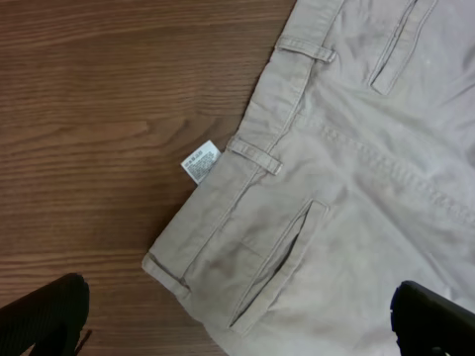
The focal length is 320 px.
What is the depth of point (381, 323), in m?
0.311
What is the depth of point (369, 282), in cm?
31.0
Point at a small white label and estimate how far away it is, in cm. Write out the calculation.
Location: (198, 163)
Edges: (189, 173), (217, 149)
Span in pixels = √((217 − 189)² + (173 − 149)²) = 37 px
Physical span ≈ 3.6 cm
Distance = focal length × physical span / span in pixels = 320 × 3.6 / 37 = 31.1 cm
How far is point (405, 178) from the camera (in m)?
0.309
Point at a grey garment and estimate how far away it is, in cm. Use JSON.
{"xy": [378, 186], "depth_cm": 30.9}
